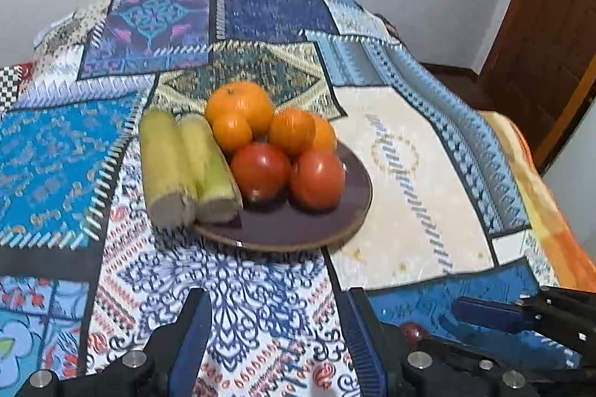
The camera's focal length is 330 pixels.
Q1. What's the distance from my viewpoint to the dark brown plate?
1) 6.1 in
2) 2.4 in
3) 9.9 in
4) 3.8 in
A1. 3) 9.9 in

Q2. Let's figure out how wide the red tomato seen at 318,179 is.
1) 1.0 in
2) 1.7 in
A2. 2) 1.7 in

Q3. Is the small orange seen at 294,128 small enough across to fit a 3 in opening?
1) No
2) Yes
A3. 2) Yes

